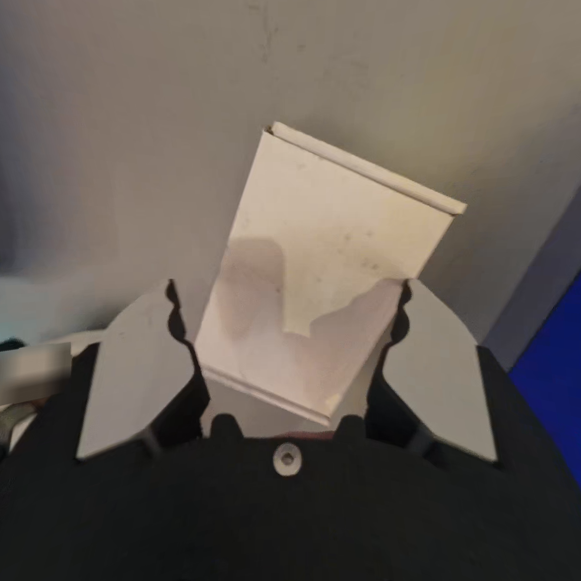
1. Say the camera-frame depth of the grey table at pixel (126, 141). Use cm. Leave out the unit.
18.1
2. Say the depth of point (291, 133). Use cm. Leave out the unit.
11.5
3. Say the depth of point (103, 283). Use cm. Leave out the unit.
22.0
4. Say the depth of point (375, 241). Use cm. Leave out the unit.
12.5
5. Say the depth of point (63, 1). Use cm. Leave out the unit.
15.9
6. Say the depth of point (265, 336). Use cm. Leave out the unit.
14.9
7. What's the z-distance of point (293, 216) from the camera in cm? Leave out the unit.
12.6
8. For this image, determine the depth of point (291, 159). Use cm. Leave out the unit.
11.8
